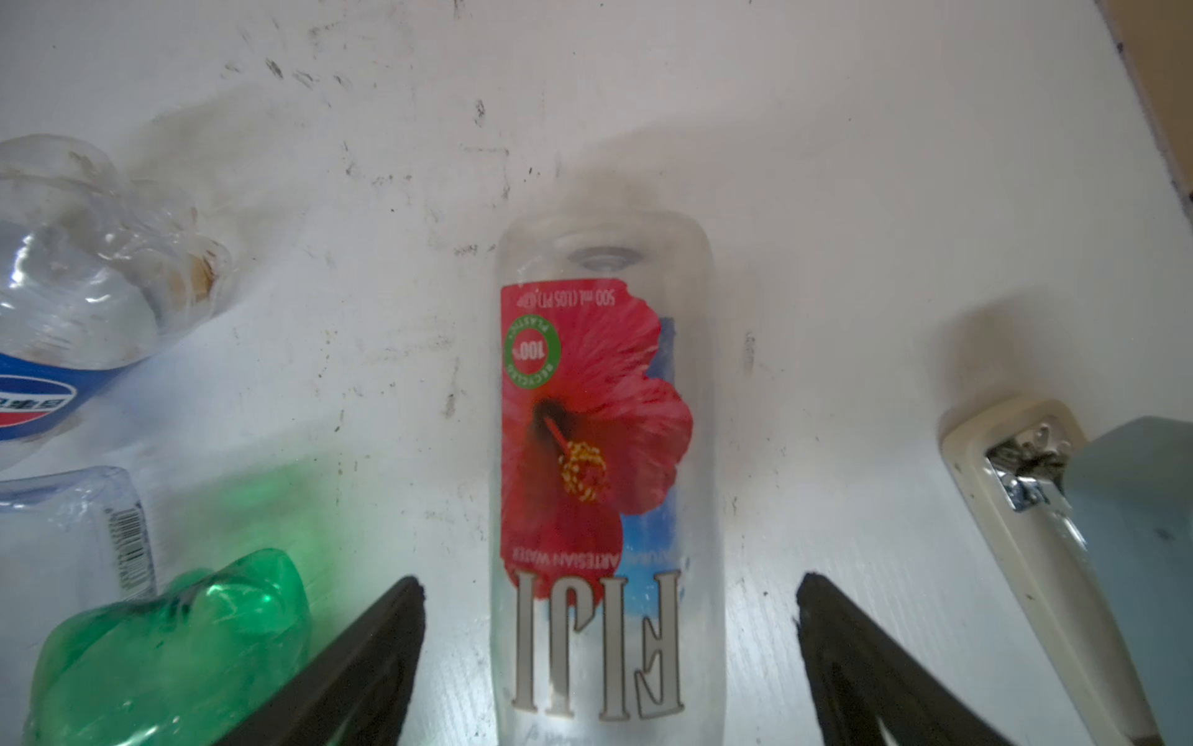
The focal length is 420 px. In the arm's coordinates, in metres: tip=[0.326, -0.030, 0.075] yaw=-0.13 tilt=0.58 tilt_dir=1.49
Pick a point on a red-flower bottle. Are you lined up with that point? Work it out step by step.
Red-flower bottle: pixel (606, 506)
Where the gripper would land: (607, 601)
Offset right in the picture ≈ 0.000 m
Offset up in the picture ≈ 0.020 m
Picture right, in the arm's axes = (cos(yaw), sin(yaw)) = (cos(-0.13), sin(-0.13)) = (0.992, -0.130)
Picture up, in the arm's axes = (-sin(yaw), cos(yaw)) = (0.130, 0.992)
Move = offset right × picture right + offset up × picture up = 0.000 × (0.992, -0.130) + 0.020 × (0.130, 0.992) = (0.003, 0.020) m
Target = tip + move = (0.326, -0.030) + (0.003, 0.020) = (0.329, -0.010) m
Length of the move = √(0.003² + 0.020²) = 0.02022 m
Lined up (within 0.02 m)? 0.02022 ≥ 0.02, so no
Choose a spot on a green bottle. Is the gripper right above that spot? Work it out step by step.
Green bottle: pixel (155, 672)
Where the gripper would land: (607, 601)
Offset right in the picture ≈ -0.123 m
Offset up in the picture ≈ -0.024 m
Picture right, in the arm's axes = (cos(yaw), sin(yaw)) = (cos(-0.13), sin(-0.13)) = (0.992, -0.130)
Picture up, in the arm's axes = (-sin(yaw), cos(yaw)) = (0.130, 0.992)
Move = offset right × picture right + offset up × picture up = -0.123 × (0.992, -0.130) + (-0.024) × (0.130, 0.992) = (-0.125, -0.008) m
Target = tip + move = (0.326, -0.030) + (-0.125, -0.008) = (0.201, -0.038) m
Length of the move = √((-0.125)² + (-0.008)²) = 0.125 m
Lined up (within 0.02 m)? 0.125 ≥ 0.02, so no
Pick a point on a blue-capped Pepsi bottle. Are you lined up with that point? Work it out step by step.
Blue-capped Pepsi bottle: pixel (138, 304)
Where the gripper would land: (607, 601)
Offset right in the picture ≈ -0.155 m
Offset up in the picture ≈ 0.075 m
Picture right, in the arm's axes = (cos(yaw), sin(yaw)) = (cos(-0.13), sin(-0.13)) = (0.992, -0.130)
Picture up, in the arm's axes = (-sin(yaw), cos(yaw)) = (0.130, 0.992)
Move = offset right × picture right + offset up × picture up = -0.155 × (0.992, -0.130) + 0.075 × (0.130, 0.992) = (-0.144, 0.095) m
Target = tip + move = (0.326, -0.030) + (-0.144, 0.095) = (0.182, 0.065) m
Length of the move = √((-0.144)² + 0.095²) = 0.173 m
Lined up (within 0.02 m)? 0.173 ≥ 0.02, so no
